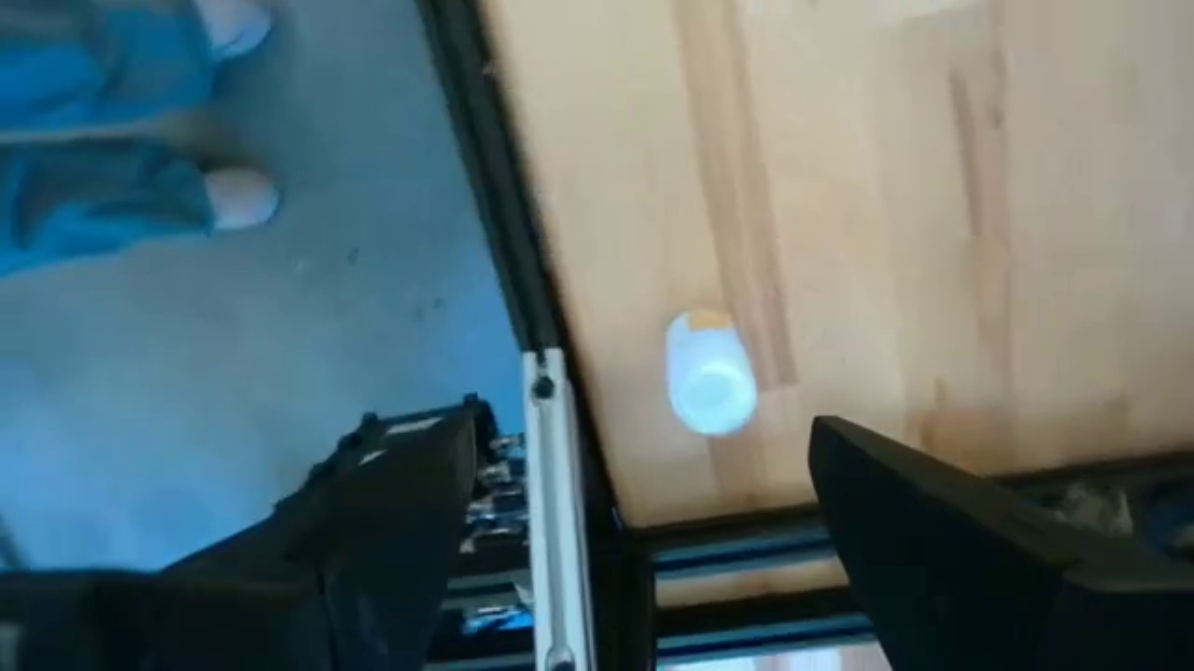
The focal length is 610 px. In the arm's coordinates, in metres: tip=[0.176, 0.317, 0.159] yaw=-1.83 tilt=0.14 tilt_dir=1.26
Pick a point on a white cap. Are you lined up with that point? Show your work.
White cap: at (711, 375)
Spot straight below the gripper: (674, 243)
Error right in the image: about 0.017 m
Error up in the image: about -0.036 m
Image right, in the arm's axes = (cos(yaw), sin(yaw)) = (cos(-1.83), sin(-1.83)) = (-0.256, -0.967)
Image up, in the arm's axes = (-sin(yaw), cos(yaw)) = (0.967, -0.256)
Move = error right * image right + error up * image up = 0.017 * (-0.256, -0.967) + (-0.036) * (0.967, -0.256) = (-0.039, -0.007) m
Target = tip + move = (0.176, 0.317) + (-0.039, -0.007) = (0.137, 0.310) m
Length of the move = sqrt((-0.039)^2 + (-0.007)^2) = 0.040 m
Lined up (within 0.02 m)? 0.040 >= 0.02, so no
